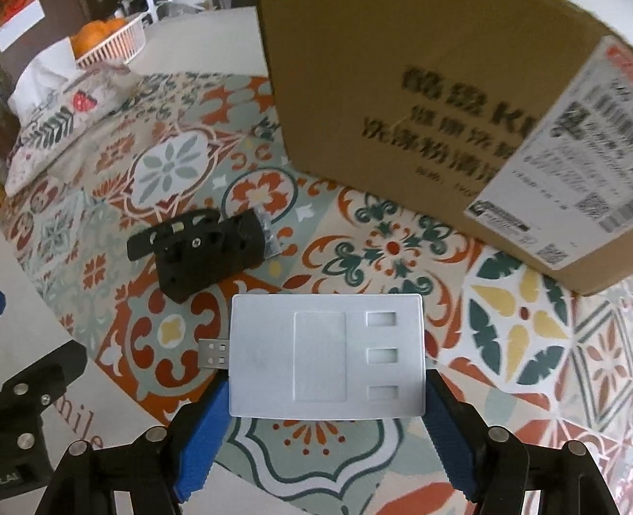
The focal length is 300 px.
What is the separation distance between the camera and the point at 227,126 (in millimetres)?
234

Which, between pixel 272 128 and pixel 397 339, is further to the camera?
pixel 272 128

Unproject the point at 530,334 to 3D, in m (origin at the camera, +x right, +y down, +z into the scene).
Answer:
(0.129, 0.042, 0.141)

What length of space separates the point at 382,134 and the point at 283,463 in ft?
0.560

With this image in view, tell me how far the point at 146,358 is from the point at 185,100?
261mm

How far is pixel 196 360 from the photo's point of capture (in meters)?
0.148

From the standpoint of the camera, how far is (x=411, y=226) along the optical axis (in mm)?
177

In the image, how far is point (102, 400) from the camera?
138 millimetres

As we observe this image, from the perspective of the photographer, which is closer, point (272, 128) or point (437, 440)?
point (437, 440)

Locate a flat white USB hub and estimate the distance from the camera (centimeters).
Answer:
[327,354], 10.5 centimeters

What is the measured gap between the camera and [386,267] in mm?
166

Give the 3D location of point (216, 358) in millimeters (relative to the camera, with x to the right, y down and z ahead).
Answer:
(-40, 39, 107)

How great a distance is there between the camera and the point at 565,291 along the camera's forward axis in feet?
0.497

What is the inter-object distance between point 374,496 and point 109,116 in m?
0.458

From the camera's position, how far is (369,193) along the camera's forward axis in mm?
189

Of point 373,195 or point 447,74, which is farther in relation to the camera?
point 373,195

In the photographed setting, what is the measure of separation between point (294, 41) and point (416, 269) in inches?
5.34

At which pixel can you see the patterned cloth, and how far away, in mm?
(390, 249), 171 mm

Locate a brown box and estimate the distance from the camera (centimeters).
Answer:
(420, 83), 10.2 centimeters

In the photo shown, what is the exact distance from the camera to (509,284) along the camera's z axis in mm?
157
